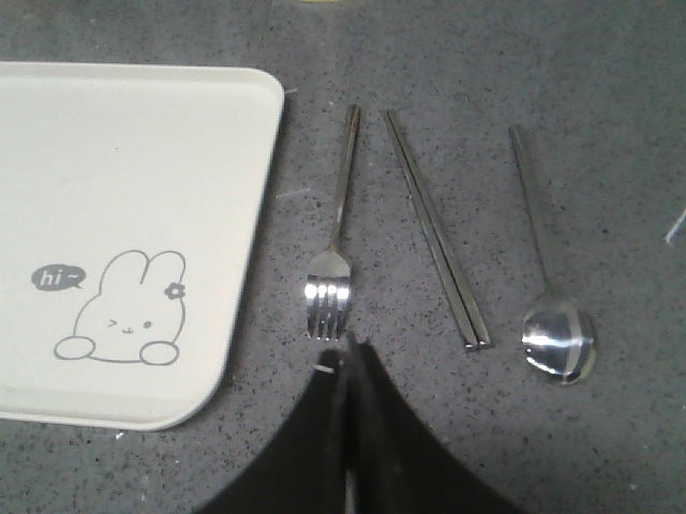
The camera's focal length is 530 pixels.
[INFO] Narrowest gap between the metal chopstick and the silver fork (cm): 1.8 cm
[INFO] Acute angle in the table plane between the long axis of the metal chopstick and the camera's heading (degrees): 8 deg
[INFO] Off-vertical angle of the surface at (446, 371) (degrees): 90 deg
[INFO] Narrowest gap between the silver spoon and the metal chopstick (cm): 1.8 cm
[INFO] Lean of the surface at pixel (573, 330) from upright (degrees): 89 deg
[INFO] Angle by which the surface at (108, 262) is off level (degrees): 0 deg
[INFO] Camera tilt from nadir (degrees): 33 deg
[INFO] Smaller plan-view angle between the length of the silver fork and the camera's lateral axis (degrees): 87 deg
